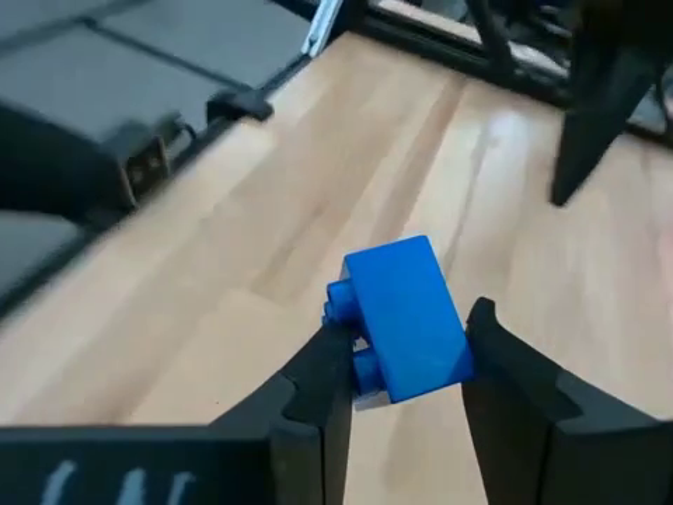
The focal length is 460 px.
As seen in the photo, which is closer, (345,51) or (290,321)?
(290,321)

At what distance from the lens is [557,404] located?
62 millimetres

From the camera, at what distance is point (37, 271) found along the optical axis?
0.28m

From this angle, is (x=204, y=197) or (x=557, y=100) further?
(x=557, y=100)

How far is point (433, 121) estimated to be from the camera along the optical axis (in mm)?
495

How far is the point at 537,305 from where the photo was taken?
0.34 meters

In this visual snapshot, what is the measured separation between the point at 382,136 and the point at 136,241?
0.839ft

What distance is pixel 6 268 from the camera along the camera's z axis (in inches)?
11.66

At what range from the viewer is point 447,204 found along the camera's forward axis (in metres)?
0.40

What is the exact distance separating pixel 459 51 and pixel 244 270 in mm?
462

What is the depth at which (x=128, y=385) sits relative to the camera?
0.24 m

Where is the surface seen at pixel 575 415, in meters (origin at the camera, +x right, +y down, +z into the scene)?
(0.032, 0.022, 0.059)

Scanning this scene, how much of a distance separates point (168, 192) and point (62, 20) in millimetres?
2410

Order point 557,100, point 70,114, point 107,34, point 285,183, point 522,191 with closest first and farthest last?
point 285,183 < point 522,191 < point 557,100 < point 70,114 < point 107,34

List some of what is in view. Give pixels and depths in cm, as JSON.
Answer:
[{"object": "studs", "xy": [342, 298], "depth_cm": 9.4}, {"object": "blue studded block", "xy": [398, 312], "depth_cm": 8.9}]

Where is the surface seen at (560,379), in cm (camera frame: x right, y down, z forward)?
(3.5, 2.0, 7.0)

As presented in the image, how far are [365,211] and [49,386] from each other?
0.24 meters

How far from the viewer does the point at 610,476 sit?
0.147 feet
